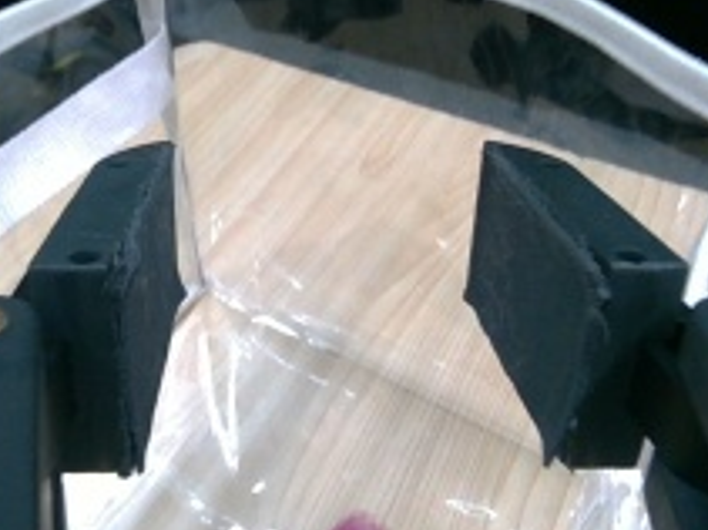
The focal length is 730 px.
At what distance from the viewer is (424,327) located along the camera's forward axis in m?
0.394

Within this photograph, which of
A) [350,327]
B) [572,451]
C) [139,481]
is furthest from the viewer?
[350,327]

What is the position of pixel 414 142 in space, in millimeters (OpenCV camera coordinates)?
(39, -82, 492)

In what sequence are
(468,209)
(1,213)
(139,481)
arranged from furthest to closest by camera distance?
(468,209) > (139,481) > (1,213)

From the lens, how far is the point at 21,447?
0.056 m

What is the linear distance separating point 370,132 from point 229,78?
0.122 m

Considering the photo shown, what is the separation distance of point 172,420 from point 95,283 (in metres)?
0.296

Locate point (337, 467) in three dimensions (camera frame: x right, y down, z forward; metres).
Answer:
(-0.009, 0.093, 0.342)

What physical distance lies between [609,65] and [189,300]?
0.842 feet

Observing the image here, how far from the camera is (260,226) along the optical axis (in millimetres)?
439

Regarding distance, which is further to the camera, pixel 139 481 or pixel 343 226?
pixel 343 226

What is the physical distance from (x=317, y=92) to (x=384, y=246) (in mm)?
156

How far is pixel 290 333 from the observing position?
389 mm

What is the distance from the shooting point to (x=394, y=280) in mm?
415

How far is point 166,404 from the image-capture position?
35.9cm

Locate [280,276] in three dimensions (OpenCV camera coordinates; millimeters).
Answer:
(-43, 6, 414)

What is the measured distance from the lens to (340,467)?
342 mm

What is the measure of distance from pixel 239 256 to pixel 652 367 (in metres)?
0.355

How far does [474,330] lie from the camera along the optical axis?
0.395 m

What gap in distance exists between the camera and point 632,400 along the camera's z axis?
8.6 cm

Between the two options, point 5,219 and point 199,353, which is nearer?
point 5,219

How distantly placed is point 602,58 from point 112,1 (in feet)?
0.520

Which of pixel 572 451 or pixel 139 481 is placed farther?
pixel 139 481
